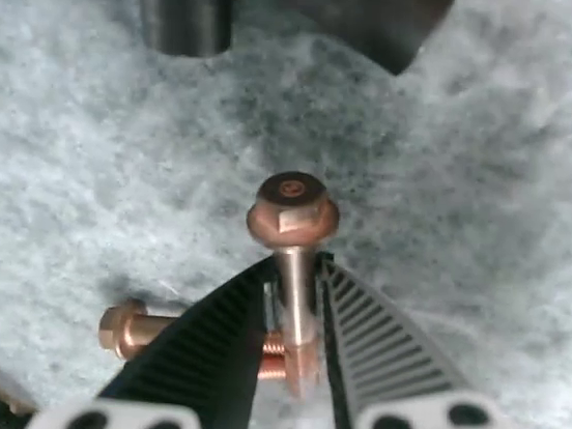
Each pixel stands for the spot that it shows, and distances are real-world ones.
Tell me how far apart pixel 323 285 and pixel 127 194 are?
0.064 metres

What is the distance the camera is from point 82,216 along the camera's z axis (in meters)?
0.146

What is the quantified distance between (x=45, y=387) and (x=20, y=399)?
27 millimetres

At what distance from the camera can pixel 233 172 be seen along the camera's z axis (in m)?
0.123

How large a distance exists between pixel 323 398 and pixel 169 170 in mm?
100

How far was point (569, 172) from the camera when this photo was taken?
0.101 metres

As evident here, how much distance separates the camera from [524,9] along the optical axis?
0.284 ft

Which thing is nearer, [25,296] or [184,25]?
[184,25]

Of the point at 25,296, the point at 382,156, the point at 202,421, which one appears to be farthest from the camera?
the point at 25,296

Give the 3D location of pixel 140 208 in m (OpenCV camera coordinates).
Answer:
(-0.043, -0.002, 0.139)

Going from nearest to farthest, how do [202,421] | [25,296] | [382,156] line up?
[202,421] < [382,156] < [25,296]

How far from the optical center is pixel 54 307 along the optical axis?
0.582ft

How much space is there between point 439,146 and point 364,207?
2.5 cm

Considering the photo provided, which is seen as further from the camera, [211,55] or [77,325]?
[77,325]

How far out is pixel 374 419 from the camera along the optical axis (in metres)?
0.073

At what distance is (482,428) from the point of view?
0.229ft

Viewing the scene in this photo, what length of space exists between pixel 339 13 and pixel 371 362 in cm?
6.4

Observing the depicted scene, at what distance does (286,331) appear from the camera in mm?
125

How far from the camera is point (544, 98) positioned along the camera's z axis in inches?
3.71

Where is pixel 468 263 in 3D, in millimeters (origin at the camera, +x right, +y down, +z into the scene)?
(47, 13, 121)

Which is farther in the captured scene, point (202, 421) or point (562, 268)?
point (562, 268)

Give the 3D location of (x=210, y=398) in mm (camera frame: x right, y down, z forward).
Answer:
(-13, 33, 85)

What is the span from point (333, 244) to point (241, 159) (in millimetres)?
34
